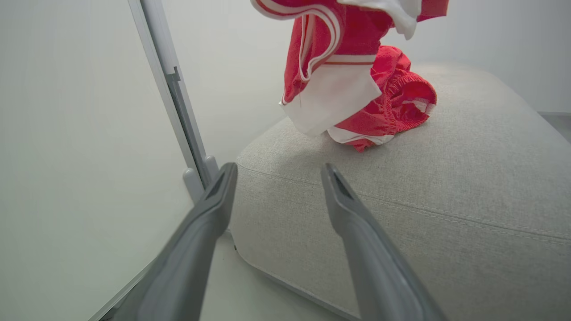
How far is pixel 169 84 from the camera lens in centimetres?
53.6

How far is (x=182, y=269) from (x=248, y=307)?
544 mm

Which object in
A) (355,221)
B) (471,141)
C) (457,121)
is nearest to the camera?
(355,221)

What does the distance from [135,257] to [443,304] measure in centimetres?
61.4

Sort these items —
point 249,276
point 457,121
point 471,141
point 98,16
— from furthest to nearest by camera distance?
1. point 249,276
2. point 98,16
3. point 457,121
4. point 471,141

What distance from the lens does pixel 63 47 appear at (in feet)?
1.155

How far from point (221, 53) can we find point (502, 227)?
726 millimetres

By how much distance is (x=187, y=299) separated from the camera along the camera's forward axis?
0.184 ft

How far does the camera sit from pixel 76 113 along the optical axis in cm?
38.3

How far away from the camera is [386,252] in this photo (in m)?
0.058

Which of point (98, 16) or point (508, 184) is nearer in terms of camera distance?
point (508, 184)

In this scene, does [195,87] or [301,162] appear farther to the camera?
[195,87]

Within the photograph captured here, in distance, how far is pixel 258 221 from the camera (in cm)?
38.4

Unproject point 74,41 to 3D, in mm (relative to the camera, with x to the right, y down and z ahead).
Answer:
(-371, -197, 364)

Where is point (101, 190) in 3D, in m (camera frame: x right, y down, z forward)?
(-0.376, 0.077, 0.435)

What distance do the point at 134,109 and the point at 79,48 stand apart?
13.8cm

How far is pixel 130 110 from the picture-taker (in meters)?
0.463

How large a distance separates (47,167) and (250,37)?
0.668 metres

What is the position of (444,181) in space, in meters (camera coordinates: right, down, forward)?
(0.192, 0.034, 0.260)

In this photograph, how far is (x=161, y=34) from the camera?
1.645 feet

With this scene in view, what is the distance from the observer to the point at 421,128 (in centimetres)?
35.2

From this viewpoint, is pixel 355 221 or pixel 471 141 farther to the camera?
pixel 471 141

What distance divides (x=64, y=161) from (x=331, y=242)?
18.93 inches
